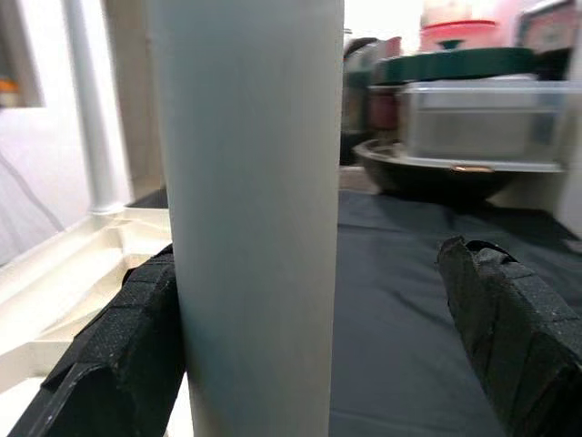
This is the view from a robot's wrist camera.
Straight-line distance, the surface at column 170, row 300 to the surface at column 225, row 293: 15 mm.
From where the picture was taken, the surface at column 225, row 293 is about 68 mm away.
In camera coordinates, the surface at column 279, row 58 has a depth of 62 mm.
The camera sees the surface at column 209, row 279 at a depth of 68 mm.
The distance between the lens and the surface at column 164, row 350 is 71 mm.
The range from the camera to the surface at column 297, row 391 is 78 mm.
